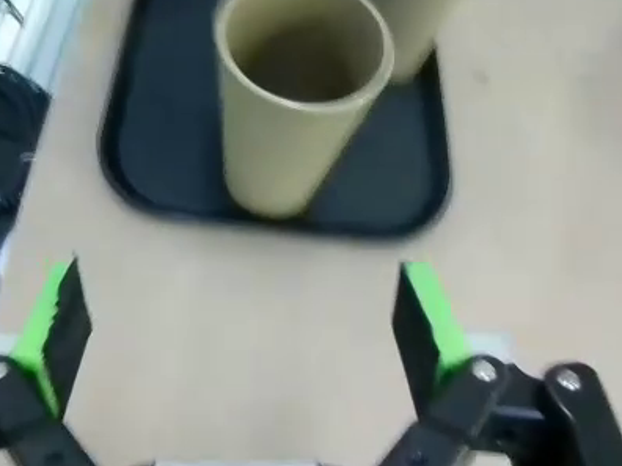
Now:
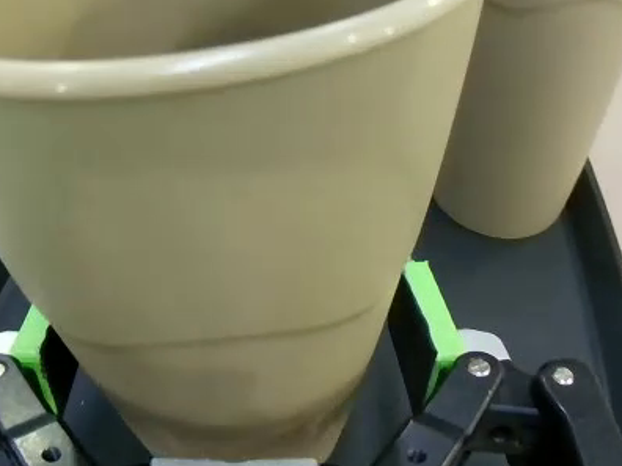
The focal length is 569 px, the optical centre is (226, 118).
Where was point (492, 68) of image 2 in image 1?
[385, 9]
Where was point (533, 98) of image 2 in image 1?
[403, 24]
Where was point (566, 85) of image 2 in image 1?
[419, 22]
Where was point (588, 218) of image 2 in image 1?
[431, 75]
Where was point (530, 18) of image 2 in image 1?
out of view
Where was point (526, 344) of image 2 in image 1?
[391, 134]
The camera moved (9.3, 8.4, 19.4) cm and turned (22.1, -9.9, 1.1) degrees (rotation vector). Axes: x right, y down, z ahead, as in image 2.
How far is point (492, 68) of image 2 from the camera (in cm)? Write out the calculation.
Same point in image 1: (385, 9)
Lens distortion: too large to triangulate
Estimated depth ≈ 17.3 cm
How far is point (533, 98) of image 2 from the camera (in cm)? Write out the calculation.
Same point in image 1: (403, 24)
Lens distortion: too large to triangulate
Estimated depth ≈ 16.9 cm
